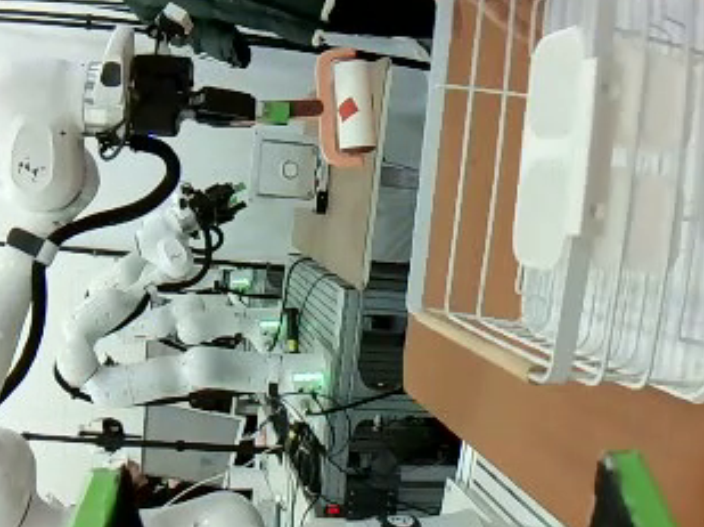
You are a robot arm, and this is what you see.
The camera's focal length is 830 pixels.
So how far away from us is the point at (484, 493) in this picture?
Somewhere near 104 cm.

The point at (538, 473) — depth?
Maybe 85 cm.

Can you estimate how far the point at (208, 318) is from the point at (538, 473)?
Close to 176 cm.

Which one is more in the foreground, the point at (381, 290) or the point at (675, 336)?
That would be the point at (675, 336).

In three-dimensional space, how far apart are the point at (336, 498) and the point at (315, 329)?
I get 45 cm.

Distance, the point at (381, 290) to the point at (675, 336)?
I'd say 129 cm.

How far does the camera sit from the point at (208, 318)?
Its depth is about 249 cm.

